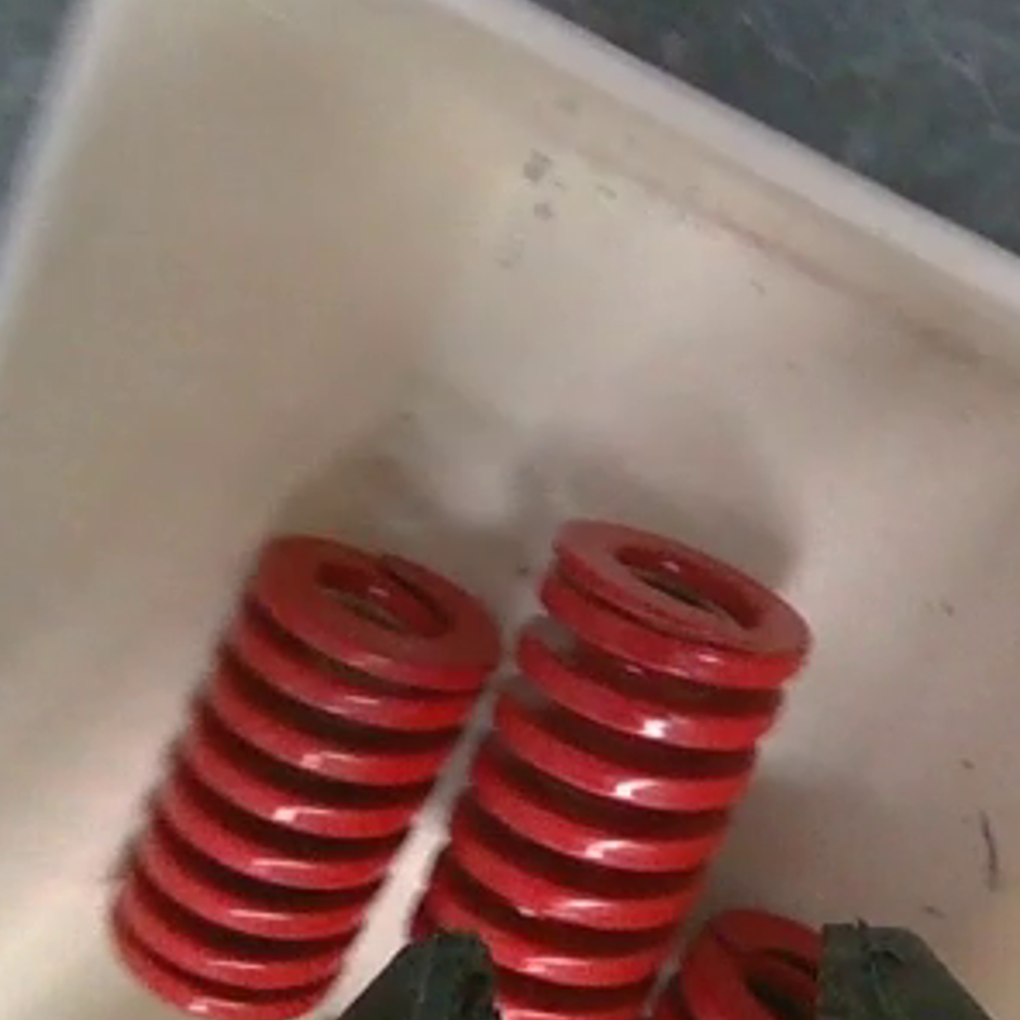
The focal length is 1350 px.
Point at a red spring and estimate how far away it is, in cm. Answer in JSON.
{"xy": [356, 659], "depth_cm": 14.4}
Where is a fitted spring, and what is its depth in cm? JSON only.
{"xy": [656, 663], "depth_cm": 13.6}
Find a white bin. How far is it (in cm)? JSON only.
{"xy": [380, 263], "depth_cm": 14.5}
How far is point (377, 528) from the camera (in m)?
0.172
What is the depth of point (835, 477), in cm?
15.7
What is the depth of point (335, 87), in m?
0.119
